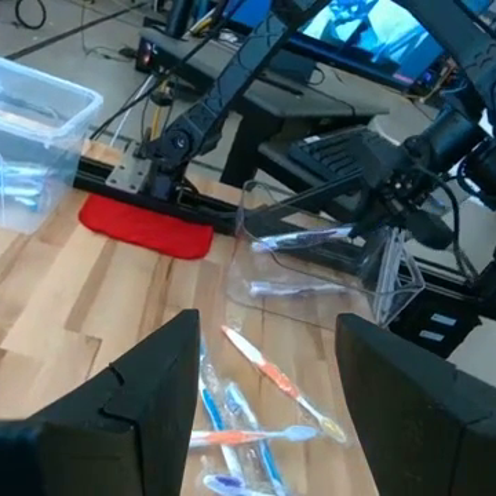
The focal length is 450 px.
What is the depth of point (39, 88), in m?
0.605
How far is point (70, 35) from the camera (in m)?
4.084
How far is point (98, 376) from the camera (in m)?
0.072
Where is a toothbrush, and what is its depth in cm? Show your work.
Pixel: (250, 352)
Edge pixels: (224, 327), (345, 441)
Size in the image = sqrt((345 - 224)^2 + (441 - 327)^2) = 166 px
Physical size: about 18.2 cm
Depth = focal length * physical size / size in the image = 450 * 18.2 / 166 = 49.3 cm
